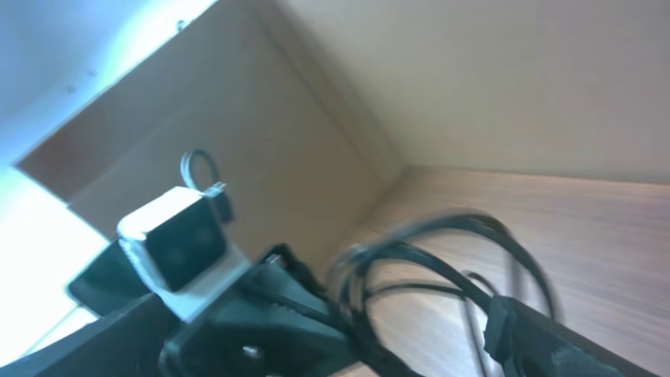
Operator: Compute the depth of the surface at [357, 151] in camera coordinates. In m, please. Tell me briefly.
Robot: About 1.065 meters from the camera.
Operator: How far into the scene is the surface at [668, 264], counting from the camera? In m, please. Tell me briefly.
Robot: Approximately 0.466 meters.
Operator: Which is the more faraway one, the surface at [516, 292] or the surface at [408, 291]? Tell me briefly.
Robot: The surface at [408, 291] is further.
